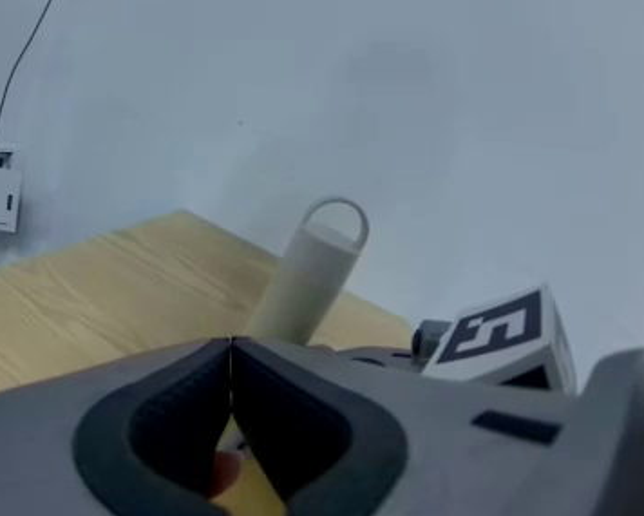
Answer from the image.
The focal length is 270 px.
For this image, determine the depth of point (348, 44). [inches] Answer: 19.0 in or so.
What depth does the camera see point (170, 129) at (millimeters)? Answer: Around 532 mm.
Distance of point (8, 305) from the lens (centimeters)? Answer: Its depth is about 15.0 cm.
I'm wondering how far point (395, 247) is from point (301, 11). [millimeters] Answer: Around 554 mm.
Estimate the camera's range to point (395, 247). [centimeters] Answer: 62.9 cm from the camera.
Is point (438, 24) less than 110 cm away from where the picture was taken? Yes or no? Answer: yes
